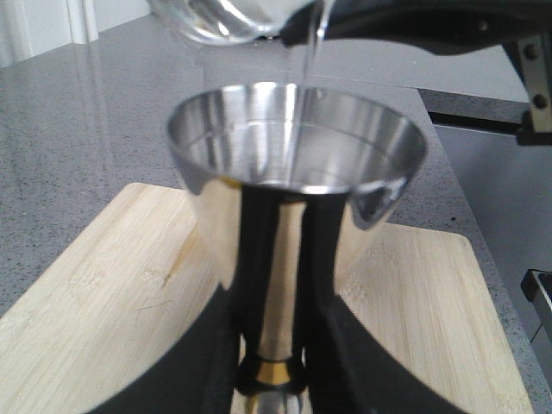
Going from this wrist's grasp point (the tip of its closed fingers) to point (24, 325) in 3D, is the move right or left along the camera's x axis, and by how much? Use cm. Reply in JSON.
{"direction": "left", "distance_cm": 13.4}

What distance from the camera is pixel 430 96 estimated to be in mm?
749

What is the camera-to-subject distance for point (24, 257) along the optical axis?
299mm

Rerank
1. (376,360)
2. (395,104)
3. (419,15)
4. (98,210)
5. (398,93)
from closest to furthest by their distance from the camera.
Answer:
(376,360) → (419,15) → (98,210) → (395,104) → (398,93)

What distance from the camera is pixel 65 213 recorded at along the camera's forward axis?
0.34 m

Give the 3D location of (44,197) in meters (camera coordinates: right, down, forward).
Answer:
(-0.195, 0.007, 0.361)

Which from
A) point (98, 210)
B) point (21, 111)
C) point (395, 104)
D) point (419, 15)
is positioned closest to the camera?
point (419, 15)

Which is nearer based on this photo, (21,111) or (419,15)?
(419,15)

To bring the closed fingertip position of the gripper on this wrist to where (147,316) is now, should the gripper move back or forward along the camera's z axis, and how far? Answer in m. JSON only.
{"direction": "forward", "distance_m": 0.125}

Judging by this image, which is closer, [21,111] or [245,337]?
[245,337]

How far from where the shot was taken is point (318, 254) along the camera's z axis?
0.232 ft

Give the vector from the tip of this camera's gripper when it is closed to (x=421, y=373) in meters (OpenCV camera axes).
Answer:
(0.077, 0.064, 0.110)

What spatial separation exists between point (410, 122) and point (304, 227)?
1.32 inches

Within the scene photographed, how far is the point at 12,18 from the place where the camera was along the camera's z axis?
647 mm

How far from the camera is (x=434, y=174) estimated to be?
1.531ft

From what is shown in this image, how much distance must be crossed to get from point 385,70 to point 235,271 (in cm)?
81.8

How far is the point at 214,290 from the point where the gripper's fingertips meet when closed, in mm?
154

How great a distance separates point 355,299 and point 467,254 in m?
0.11

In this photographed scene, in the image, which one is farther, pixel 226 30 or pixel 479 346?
pixel 479 346

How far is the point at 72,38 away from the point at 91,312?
693mm

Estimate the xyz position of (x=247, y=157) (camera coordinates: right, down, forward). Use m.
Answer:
(-0.007, -0.008, 0.100)

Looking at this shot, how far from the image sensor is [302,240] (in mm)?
67

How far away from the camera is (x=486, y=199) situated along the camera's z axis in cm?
84.1

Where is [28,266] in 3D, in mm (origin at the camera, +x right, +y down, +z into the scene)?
(-169, 52, 292)

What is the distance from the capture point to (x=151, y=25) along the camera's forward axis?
0.96 m

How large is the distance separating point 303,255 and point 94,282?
227 millimetres

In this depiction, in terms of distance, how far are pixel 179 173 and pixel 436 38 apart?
0.309ft
